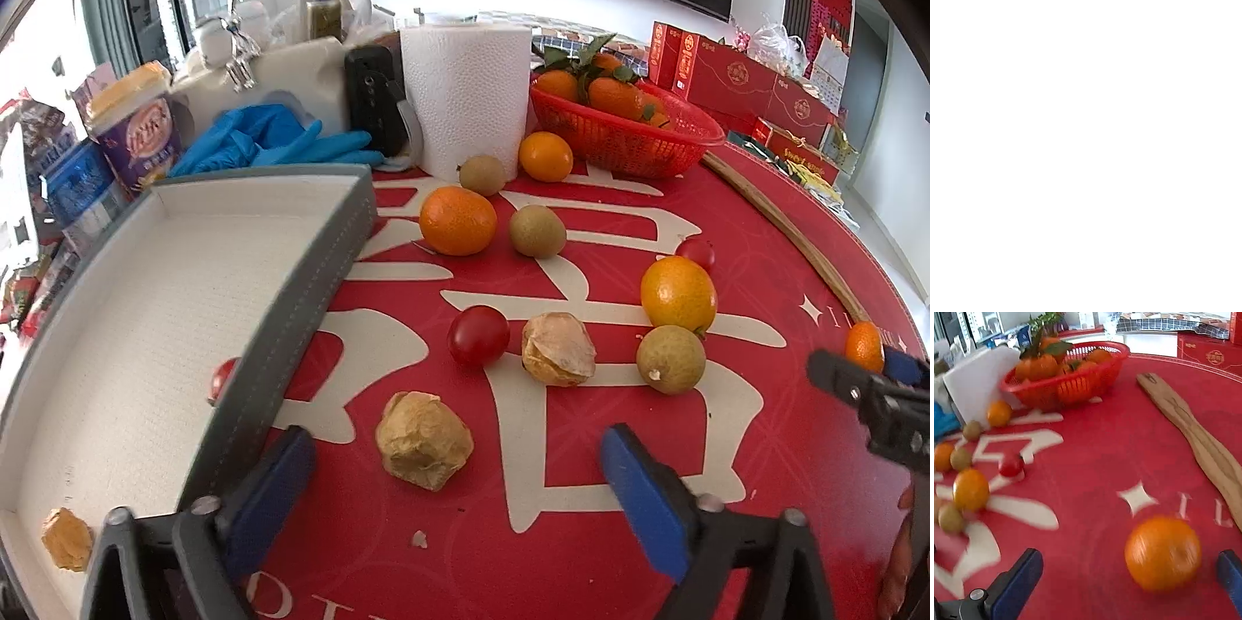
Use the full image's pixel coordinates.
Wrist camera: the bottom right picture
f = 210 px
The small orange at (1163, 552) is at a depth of 8 centimetres.
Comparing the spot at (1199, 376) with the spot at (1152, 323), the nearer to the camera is the spot at (1199, 376).
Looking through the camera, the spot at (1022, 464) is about 17 centimetres away.
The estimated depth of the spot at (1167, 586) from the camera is 8 centimetres.
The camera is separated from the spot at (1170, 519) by 9 centimetres.
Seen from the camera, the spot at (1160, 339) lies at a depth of 116 centimetres.
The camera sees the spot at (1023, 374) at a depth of 23 centimetres.
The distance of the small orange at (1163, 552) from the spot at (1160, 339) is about 147 centimetres.
